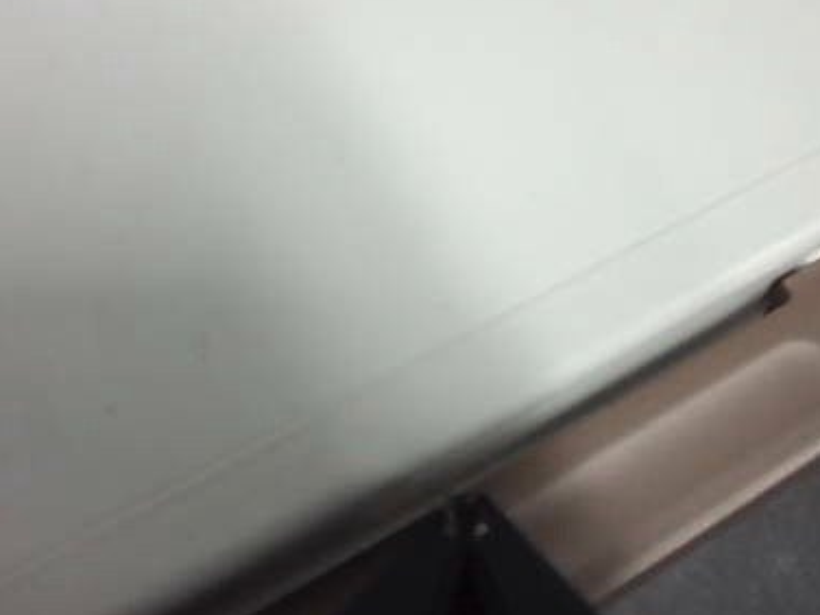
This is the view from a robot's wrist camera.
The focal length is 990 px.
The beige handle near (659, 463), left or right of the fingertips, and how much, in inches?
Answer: Right 1.1 inches.
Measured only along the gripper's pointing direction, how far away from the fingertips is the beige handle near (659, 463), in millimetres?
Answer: 26 millimetres.
